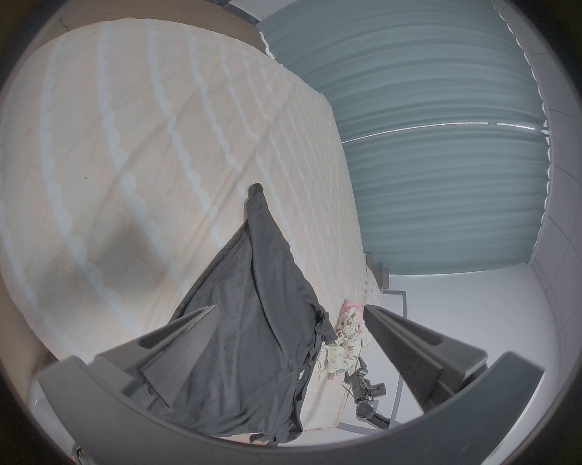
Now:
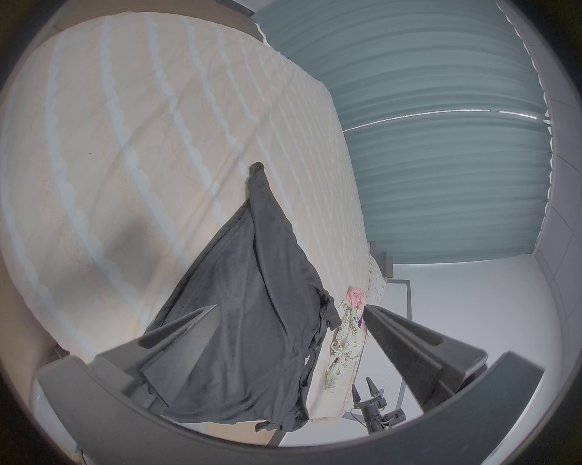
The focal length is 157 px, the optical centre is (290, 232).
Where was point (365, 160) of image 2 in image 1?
[363, 172]
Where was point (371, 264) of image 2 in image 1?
[367, 275]
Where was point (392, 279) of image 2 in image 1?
[388, 290]
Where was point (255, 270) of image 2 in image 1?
[252, 291]
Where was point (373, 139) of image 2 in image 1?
[371, 152]
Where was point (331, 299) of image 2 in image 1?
[326, 314]
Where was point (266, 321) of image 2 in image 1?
[262, 340]
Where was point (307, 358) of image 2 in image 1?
[302, 372]
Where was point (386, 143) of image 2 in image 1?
[384, 156]
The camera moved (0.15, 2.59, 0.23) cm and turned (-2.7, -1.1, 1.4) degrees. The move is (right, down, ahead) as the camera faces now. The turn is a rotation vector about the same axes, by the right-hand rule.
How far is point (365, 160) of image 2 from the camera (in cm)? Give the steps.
Match in image 1: (363, 172)
Lens distortion: too large to triangulate
Depth by eye ≈ 134.2 cm
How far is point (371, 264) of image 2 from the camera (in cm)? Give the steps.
Match in image 1: (367, 275)
Lens distortion: too large to triangulate
Depth by eye ≈ 148.8 cm
